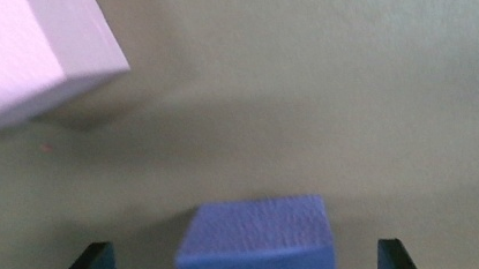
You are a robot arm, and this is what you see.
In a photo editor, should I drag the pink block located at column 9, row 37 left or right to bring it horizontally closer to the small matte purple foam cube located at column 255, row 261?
right
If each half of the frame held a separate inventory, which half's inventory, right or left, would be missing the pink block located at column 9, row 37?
right
